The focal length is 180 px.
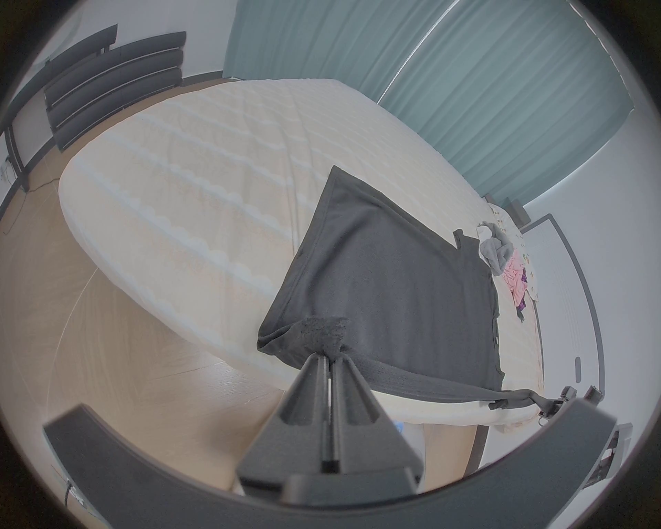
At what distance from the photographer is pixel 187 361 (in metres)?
0.405

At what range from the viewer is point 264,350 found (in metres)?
0.158

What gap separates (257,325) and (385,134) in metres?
0.806

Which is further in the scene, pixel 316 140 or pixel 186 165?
pixel 316 140

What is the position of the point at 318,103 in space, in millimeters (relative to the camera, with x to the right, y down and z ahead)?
(-40, -561, 492)

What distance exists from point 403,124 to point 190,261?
1357mm

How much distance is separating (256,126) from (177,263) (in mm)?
314

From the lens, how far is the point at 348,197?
0.304m

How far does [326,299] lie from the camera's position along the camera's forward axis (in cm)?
20.7

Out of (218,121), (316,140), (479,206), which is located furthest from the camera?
(479,206)

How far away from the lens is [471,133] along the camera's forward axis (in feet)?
3.283

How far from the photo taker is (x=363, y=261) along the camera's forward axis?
0.840 ft

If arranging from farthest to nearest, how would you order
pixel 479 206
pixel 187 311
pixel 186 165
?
pixel 479 206 > pixel 186 165 > pixel 187 311

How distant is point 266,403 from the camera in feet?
1.476

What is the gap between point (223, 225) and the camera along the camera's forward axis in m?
0.190

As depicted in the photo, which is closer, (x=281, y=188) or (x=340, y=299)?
(x=340, y=299)

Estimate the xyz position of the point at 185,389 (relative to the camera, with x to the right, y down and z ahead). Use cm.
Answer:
(-42.3, 36.6, 36.6)

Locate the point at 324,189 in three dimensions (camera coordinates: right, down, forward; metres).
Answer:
(-0.010, -0.127, 0.289)

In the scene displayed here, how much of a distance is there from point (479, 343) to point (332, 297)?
0.381 m

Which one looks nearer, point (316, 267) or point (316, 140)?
point (316, 267)

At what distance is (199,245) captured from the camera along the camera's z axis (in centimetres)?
17.0

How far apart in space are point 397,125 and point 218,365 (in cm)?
138.0

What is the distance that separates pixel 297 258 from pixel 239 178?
0.149 m
